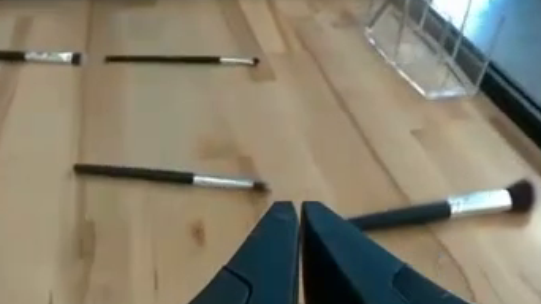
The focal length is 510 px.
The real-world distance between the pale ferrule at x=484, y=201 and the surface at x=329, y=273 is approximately 29.2 centimetres.
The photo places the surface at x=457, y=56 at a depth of 47.5 centimetres.
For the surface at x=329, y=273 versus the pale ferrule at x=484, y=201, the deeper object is the pale ferrule at x=484, y=201.
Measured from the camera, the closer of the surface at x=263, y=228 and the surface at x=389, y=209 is the surface at x=263, y=228.
